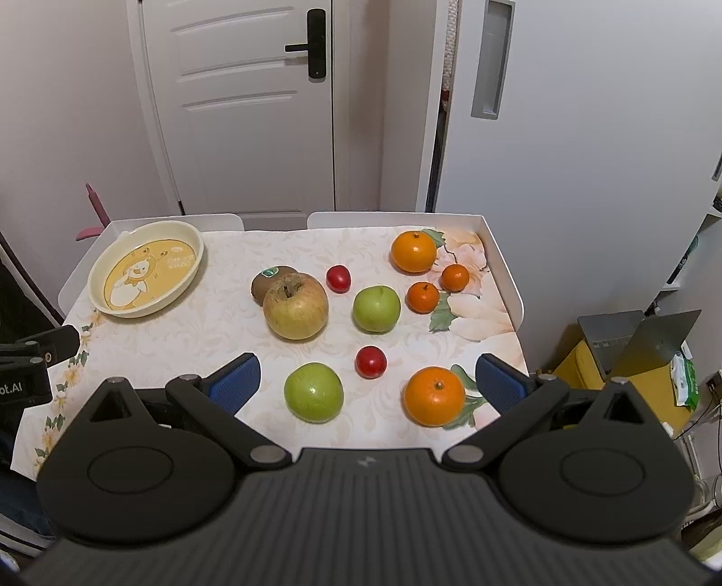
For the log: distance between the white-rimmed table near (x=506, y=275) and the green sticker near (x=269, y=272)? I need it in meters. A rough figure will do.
The distance separating the white-rimmed table near (x=506, y=275) and the green sticker near (x=269, y=272) is roughly 0.30 m.

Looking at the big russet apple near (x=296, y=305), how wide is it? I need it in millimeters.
The big russet apple near (x=296, y=305) has a width of 70 mm.

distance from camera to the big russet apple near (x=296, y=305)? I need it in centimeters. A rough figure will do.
The depth of the big russet apple near (x=296, y=305) is 33 cm.

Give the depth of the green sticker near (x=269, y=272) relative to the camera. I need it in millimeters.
From where the picture was taken, the green sticker near (x=269, y=272) is about 397 mm away.

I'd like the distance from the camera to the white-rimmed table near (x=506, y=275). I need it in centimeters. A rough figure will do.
From the lens, the white-rimmed table near (x=506, y=275) is about 41 cm away.

